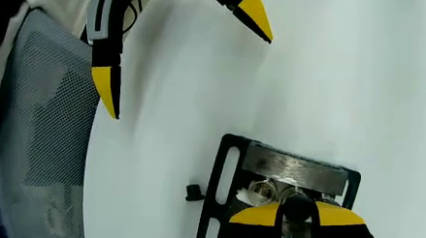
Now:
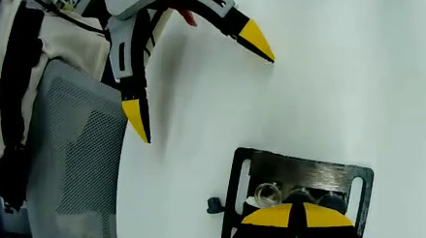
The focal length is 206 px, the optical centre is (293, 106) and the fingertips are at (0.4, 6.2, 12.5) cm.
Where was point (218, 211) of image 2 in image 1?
[196, 199]
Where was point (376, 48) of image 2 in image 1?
[378, 51]
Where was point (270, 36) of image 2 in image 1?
[271, 15]
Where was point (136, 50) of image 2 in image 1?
[116, 9]
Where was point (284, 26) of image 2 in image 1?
[289, 8]
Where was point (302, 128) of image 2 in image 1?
[293, 120]
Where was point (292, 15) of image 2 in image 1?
out of view
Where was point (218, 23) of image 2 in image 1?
out of view
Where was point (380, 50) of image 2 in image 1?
[382, 53]
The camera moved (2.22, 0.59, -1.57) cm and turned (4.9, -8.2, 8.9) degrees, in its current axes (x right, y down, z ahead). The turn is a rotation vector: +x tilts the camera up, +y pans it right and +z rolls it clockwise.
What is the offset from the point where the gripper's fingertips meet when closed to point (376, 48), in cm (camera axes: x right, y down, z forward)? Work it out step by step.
Match in image 1: (378, 51)
Lens distortion: large, but it mostly cancels out here
Corrected for the turn = (378, 51) rotated by (-4.9, 8.2, -8.9) degrees = (403, 51)
Shift in x = 403 - 376 = 27 px
Pixels from centre = 403 - 293 = 110 px
Depth = (focal length · move right - pixels from centre · move ahead) / shift = (206 · 2.22 - 110 · (-1.57)) / 27 = (457.32 - (-172.7)) / 27 = 630.02 / 27 = 23.3 cm
Right of the camera ≈ 10.4 cm
Down from the camera ≈ -7.2 cm
Offset = (right, down, depth) - fingertips = (10.4, -7.2, 23.3) - (0.4, 6.2, 12.5) = (10.0, -13.4, 10.8) cm
Would closing now pinch that exact spot? no
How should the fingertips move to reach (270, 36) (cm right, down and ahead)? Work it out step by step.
Match in image 1: (271, 15)
Lens distortion: small
Corrected for the turn = (271, 15) rotated by (-4.9, 8.2, -8.9) degrees = (289, 38)
Shift in x = 289 - 270 = 19 px
Pixels from centre = 289 - 293 = -4 px
Depth = (focal length · move right - pixels from centre · move ahead) / shift = (206 · 2.22 - (-4) · (-1.57)) / 19 = (457.32 - 6.28) / 19 = 451.04 / 19 = 23.7 cm
Right of the camera ≈ -2.7 cm
Down from the camera ≈ -8.5 cm
Offset = (right, down, depth) - fingertips = (-2.7, -8.5, 23.7) - (0.4, 6.2, 12.5) = (-3.1, -14.7, 11.2) cm
Would closing now pinch that exact spot? no
